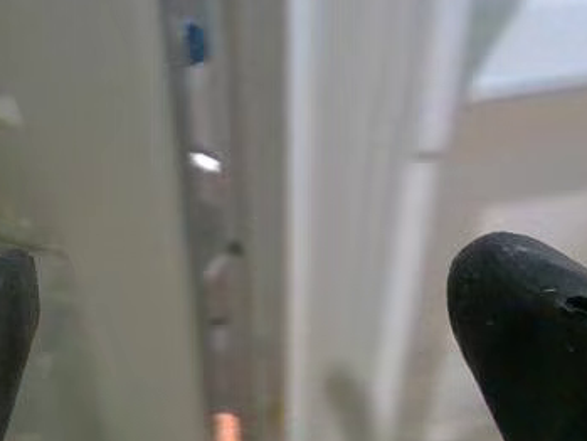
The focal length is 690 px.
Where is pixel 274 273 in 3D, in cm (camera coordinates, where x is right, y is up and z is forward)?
(-1.1, -2.8, 35.9)

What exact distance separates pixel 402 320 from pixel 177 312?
0.160m

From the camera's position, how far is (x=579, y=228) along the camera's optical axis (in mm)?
397

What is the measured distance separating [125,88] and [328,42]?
108 millimetres

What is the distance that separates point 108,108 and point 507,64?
18.0 cm

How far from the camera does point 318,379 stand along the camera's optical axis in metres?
0.380

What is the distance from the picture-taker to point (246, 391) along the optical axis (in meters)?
0.429

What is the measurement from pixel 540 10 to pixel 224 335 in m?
0.238

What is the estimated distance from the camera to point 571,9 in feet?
0.969

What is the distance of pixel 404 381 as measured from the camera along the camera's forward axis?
0.320 metres

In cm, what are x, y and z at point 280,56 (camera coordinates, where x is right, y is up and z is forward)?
(-0.6, 6.8, 28.7)

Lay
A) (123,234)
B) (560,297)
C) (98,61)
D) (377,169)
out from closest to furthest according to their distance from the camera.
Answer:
(560,297) → (377,169) → (98,61) → (123,234)

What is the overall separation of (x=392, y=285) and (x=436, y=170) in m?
0.054

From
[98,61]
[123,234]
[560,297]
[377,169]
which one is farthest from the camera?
[123,234]

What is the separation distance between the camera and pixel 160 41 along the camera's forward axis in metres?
0.300

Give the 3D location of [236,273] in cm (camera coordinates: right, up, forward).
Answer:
(-3.2, -2.9, 37.1)

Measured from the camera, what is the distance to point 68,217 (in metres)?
0.379

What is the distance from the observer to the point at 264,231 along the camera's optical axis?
345 mm

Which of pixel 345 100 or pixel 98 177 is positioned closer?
pixel 345 100

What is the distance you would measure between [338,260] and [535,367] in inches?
8.95

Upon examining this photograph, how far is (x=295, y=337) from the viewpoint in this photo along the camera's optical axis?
15.07 inches

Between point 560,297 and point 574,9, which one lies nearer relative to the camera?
point 560,297

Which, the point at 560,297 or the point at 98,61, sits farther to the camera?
the point at 98,61
